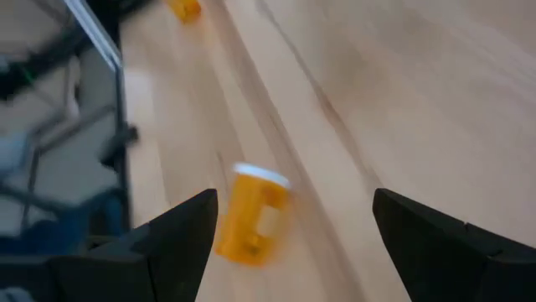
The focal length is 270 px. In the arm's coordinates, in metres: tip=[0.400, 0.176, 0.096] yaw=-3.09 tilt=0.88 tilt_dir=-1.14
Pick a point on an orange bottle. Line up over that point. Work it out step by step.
Orange bottle: pixel (249, 204)
Where the gripper would land: (344, 235)
Offset right in the image ≈ -0.058 m
Offset up in the image ≈ 0.020 m
Image right, in the arm's axes = (cos(yaw), sin(yaw)) = (cos(-3.09), sin(-3.09)) = (-0.999, -0.052)
Image up, in the arm's axes = (-sin(yaw), cos(yaw)) = (0.052, -0.999)
Move = offset right × image right + offset up × image up = -0.058 × (-0.999, -0.052) + 0.020 × (0.052, -0.999) = (0.059, -0.017) m
Goal = tip + move = (0.400, 0.176) + (0.059, -0.017) = (0.459, 0.159) m
Distance to move = √(0.059² + (-0.017)²) = 0.061 m
Lined up before moving (within 0.02 m)? 0.061 ≥ 0.02, so no
